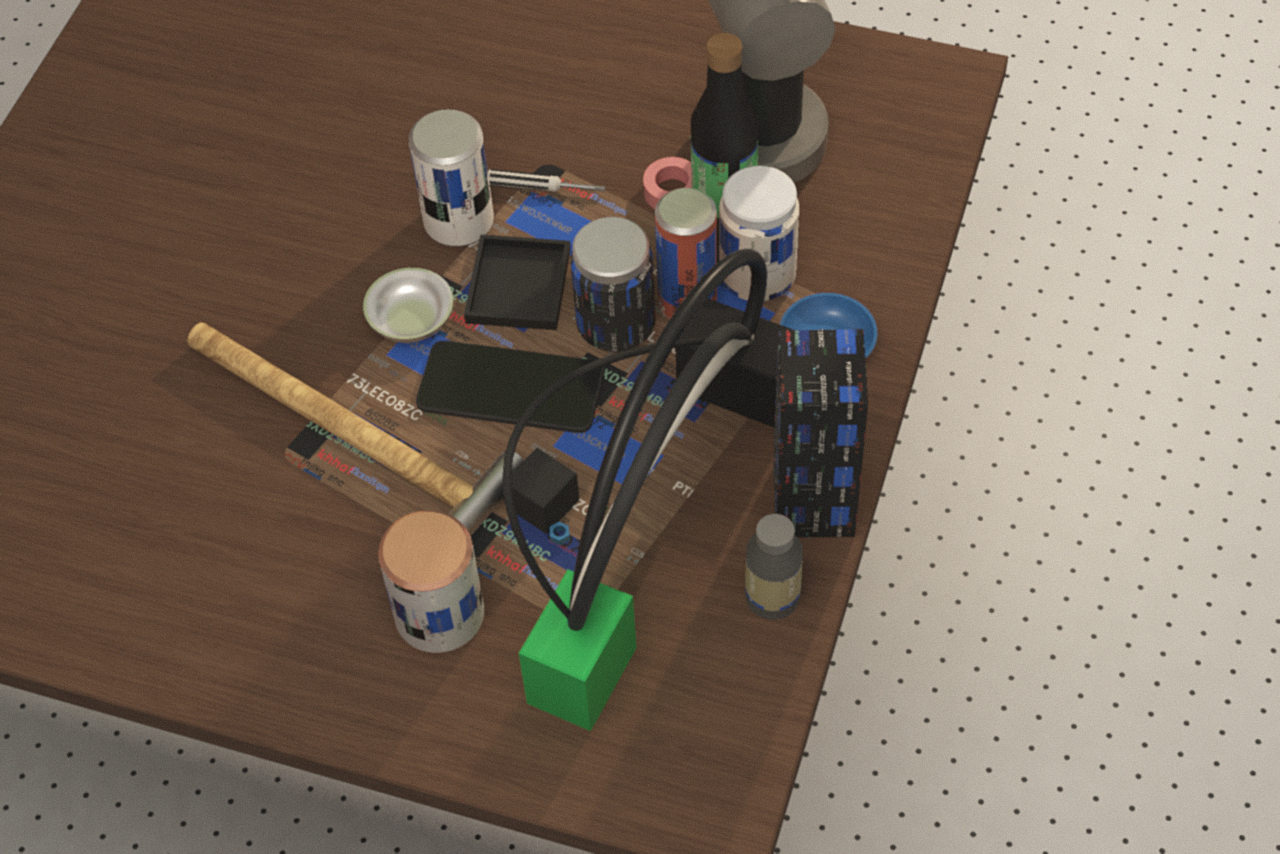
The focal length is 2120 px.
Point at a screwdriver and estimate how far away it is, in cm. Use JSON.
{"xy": [533, 181], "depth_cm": 200.1}
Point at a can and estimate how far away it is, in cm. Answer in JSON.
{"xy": [432, 581], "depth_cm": 164.7}
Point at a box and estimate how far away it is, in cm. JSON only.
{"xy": [820, 430], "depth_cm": 165.2}
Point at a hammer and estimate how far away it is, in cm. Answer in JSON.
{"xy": [359, 430], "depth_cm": 183.2}
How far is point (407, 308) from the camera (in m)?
1.932
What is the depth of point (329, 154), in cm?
204.7
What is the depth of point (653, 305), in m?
1.884
